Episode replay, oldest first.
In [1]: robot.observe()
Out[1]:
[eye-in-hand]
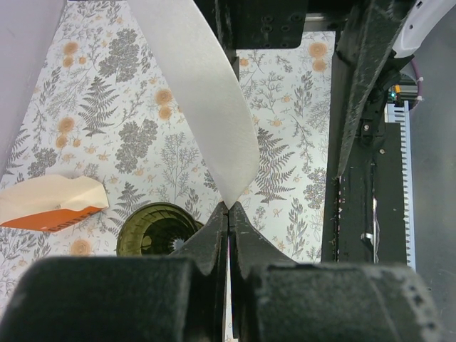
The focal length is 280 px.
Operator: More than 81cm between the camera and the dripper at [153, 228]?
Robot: No.
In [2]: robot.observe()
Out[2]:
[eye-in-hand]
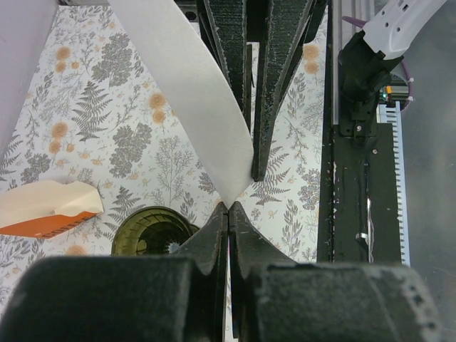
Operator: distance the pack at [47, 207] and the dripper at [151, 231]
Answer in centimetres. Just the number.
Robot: 26.4
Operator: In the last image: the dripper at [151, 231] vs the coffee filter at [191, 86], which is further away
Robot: dripper
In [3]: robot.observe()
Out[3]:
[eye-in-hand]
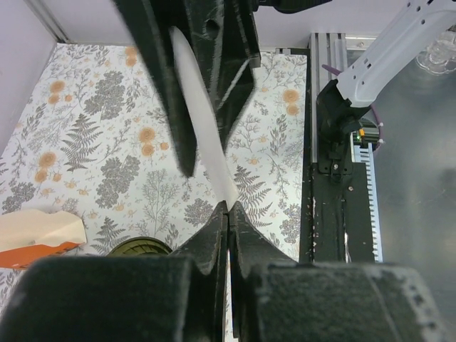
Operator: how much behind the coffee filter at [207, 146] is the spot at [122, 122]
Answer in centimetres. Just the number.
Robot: 52.7
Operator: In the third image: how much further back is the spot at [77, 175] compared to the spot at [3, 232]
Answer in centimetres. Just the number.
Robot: 15.5
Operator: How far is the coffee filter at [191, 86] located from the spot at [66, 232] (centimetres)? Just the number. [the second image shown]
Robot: 58.8
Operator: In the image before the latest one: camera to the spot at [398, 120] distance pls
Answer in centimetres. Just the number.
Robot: 54.7
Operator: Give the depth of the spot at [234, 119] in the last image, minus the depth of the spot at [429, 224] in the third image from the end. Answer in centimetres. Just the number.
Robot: -29.2
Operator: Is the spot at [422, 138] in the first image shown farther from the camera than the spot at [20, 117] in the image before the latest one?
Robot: No.
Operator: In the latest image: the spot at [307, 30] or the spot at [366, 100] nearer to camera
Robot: spot at [366, 100]
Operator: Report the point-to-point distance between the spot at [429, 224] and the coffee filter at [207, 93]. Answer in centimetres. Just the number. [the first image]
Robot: 53.1
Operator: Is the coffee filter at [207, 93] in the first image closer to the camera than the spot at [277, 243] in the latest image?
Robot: Yes.
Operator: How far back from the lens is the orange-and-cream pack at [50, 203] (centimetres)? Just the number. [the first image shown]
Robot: 50.1
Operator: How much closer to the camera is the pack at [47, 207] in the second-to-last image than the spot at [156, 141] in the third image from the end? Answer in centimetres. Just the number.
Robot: 9.3
